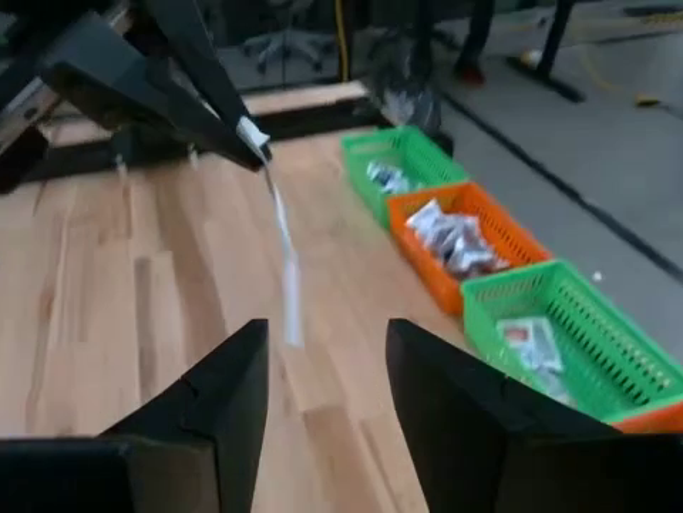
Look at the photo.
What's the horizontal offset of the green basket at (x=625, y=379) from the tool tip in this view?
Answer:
It's 271 millimetres right.
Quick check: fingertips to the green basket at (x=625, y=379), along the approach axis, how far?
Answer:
Approximately 228 millimetres.
